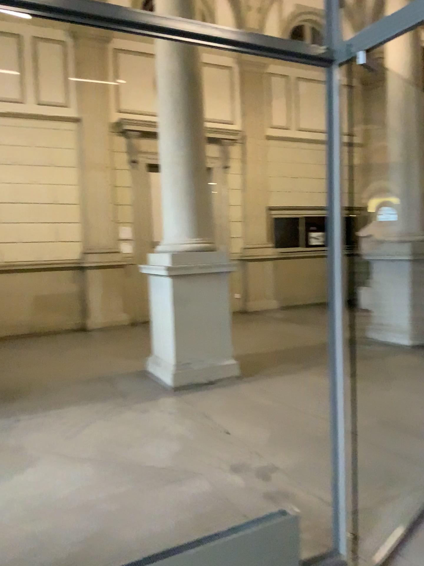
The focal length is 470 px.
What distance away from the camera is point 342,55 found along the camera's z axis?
201cm

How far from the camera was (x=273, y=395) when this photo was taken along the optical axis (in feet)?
15.2

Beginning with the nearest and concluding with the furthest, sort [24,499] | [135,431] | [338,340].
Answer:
[338,340] → [24,499] → [135,431]

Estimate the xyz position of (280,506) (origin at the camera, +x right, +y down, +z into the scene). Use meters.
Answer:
(0.39, 1.30, 2.71)

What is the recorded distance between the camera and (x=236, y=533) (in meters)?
1.82

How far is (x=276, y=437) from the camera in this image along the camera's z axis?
12.0 ft

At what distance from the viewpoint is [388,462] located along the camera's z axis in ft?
10.5

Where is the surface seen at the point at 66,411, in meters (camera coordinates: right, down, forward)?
(-1.37, 1.21, 4.38)

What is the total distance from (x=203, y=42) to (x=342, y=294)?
1.20 metres

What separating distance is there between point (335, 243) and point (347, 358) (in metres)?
0.53

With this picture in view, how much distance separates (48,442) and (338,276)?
2.78 meters

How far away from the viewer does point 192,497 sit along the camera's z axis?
2.84m

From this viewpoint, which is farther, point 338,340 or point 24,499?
point 24,499

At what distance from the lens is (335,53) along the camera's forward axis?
2.03 metres

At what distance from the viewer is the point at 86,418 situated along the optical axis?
13.8 ft

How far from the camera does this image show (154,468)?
10.6ft

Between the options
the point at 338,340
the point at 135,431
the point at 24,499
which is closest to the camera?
the point at 338,340

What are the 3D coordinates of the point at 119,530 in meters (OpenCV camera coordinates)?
(-0.50, 1.34, 2.53)

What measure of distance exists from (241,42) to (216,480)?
253 cm

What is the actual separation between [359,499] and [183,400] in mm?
2220

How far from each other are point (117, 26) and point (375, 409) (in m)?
3.68
